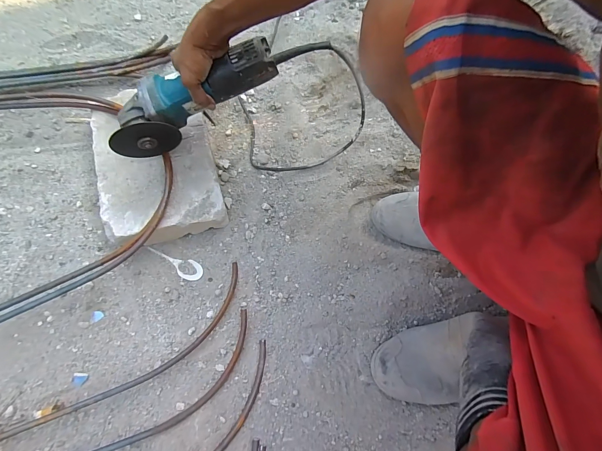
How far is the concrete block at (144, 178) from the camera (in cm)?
58.1
